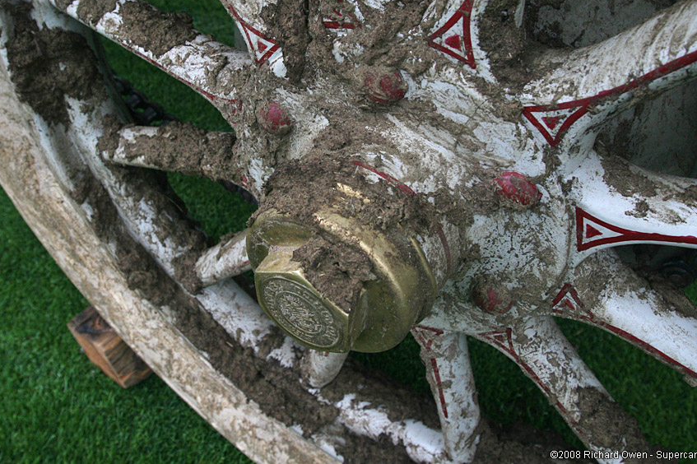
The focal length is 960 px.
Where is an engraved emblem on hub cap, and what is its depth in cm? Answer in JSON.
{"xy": [300, 313], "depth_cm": 62.1}
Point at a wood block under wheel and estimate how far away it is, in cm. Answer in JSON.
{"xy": [107, 349], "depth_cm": 91.9}
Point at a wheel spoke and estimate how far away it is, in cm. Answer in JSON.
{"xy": [153, 35], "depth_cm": 73.2}
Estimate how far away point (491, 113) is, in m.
0.588
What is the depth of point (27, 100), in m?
0.810
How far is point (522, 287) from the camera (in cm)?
65.2
